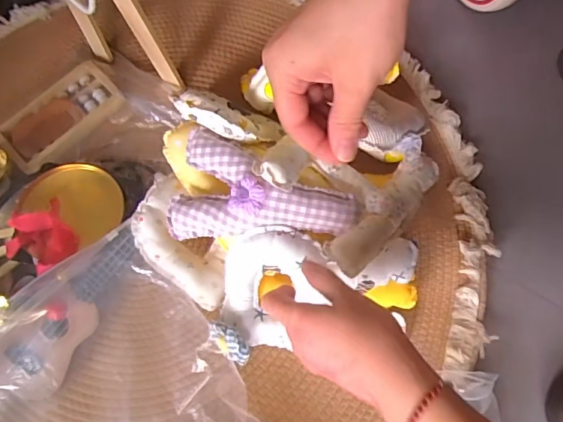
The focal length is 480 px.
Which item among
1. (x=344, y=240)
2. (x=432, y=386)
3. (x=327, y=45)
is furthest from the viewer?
(x=344, y=240)

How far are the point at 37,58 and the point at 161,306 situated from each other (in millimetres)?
404

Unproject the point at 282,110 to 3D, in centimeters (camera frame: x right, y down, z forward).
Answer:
(0.0, -6.4, 30.8)

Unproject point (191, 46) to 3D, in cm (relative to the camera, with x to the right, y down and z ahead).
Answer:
(-12.5, -22.8, 67.1)

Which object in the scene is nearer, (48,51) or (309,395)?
(309,395)

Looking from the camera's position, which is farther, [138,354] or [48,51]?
[48,51]

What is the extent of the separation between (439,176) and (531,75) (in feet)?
0.68

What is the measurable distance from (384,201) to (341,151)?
19.0 centimetres

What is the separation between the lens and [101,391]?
51.8cm

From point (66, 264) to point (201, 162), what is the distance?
0.18m

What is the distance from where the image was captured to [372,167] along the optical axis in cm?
56.6

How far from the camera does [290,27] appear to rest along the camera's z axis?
0.28 m

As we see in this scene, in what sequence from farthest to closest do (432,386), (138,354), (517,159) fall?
(517,159), (138,354), (432,386)

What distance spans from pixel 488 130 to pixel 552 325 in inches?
9.38

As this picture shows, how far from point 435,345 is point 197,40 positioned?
500mm

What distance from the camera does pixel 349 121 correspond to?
308 millimetres

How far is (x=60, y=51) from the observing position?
26.54 inches

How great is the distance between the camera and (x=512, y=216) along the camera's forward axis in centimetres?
56.1

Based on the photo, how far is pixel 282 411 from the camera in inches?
19.68

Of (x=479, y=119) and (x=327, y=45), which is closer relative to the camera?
(x=327, y=45)

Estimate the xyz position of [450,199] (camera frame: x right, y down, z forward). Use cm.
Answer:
(19.7, -1.4, 56.2)

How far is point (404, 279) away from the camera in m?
0.49

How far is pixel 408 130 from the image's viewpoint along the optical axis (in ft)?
1.66
